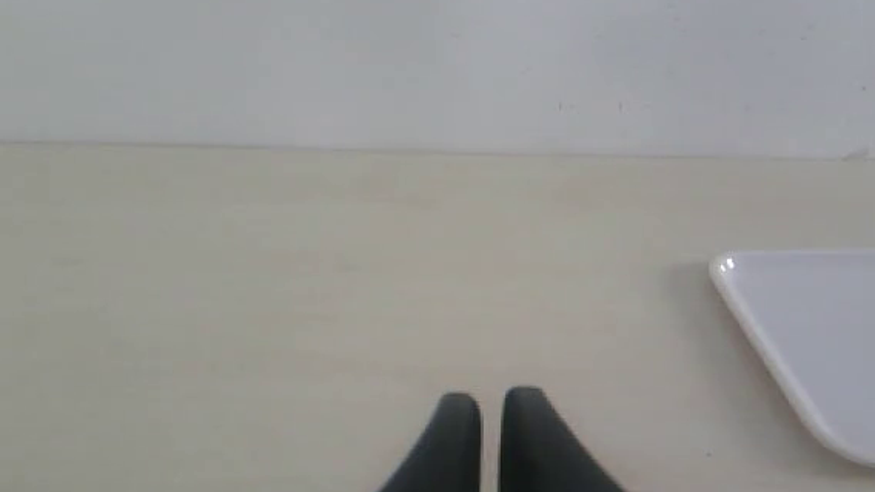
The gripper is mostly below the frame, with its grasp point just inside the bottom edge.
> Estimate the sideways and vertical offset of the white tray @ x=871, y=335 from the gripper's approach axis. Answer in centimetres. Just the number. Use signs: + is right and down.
[+22.4, +12.0]
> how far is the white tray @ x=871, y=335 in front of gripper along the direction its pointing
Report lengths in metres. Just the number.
0.312
